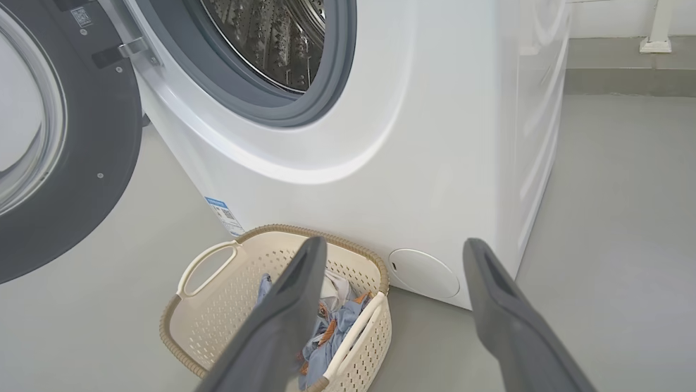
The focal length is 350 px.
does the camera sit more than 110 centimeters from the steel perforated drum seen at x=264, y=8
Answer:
No
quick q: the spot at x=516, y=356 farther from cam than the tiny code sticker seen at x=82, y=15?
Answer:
No
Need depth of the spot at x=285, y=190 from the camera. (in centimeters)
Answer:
54.3 centimeters
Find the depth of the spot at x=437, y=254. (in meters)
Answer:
0.441 meters
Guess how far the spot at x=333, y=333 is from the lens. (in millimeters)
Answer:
454 millimeters
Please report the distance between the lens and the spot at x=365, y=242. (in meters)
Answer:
0.518 meters
